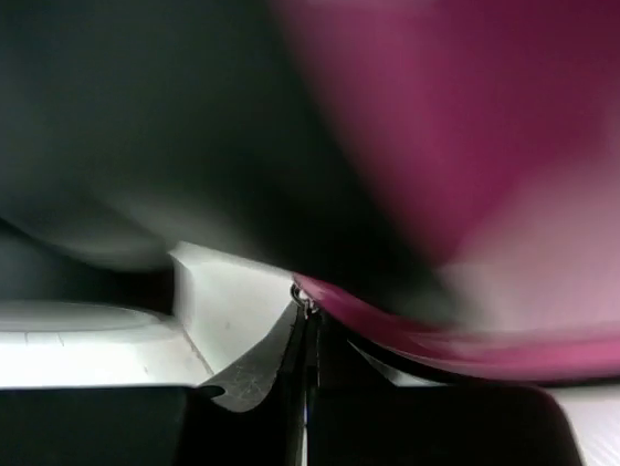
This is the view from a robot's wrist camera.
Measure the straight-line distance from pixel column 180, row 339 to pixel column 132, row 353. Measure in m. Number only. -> 0.048
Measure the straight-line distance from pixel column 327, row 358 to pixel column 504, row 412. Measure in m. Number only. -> 0.061
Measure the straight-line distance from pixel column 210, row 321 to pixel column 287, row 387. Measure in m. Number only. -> 0.237
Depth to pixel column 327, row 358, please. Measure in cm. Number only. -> 9.0
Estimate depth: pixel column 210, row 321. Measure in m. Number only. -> 0.302
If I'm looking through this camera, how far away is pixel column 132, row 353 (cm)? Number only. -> 32.9
